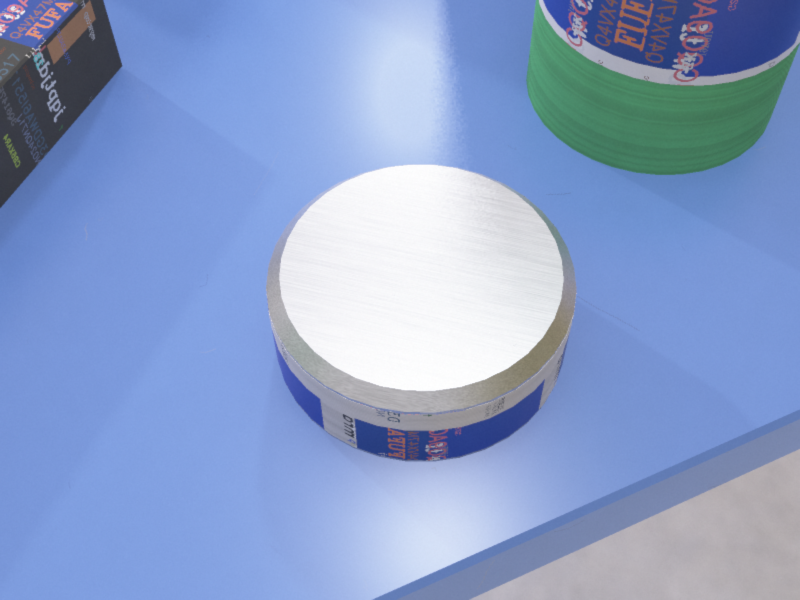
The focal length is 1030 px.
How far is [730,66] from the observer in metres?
0.31

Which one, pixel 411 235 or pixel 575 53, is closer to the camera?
pixel 411 235

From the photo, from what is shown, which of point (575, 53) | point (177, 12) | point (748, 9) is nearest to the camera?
point (748, 9)

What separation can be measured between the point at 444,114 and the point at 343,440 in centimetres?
13.6

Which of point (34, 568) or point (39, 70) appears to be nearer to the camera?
point (34, 568)

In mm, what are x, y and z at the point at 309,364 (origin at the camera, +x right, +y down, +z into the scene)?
(-23, 17, 265)

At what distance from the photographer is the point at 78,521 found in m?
0.28

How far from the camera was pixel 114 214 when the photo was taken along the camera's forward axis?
1.108 ft

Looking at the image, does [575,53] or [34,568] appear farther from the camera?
[575,53]

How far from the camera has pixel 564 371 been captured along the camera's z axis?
301 mm

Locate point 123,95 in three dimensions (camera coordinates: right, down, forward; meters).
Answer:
(-0.100, -0.074, 0.371)

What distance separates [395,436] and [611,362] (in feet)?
0.24

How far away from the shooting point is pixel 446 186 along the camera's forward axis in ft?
0.97

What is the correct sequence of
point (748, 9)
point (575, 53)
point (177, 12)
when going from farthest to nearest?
point (177, 12), point (575, 53), point (748, 9)

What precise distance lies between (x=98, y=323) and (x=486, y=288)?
0.12 metres

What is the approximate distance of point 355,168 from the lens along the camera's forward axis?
349mm

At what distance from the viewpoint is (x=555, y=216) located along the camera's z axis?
13.23 inches

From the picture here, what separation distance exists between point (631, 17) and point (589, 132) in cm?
5.0

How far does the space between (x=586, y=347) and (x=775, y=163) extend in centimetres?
10.3

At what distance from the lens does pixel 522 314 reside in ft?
0.89

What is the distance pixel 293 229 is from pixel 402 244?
0.03 meters

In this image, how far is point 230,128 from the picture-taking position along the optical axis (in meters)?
0.36

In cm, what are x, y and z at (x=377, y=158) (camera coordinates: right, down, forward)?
(-0.8, -4.8, 35.2)
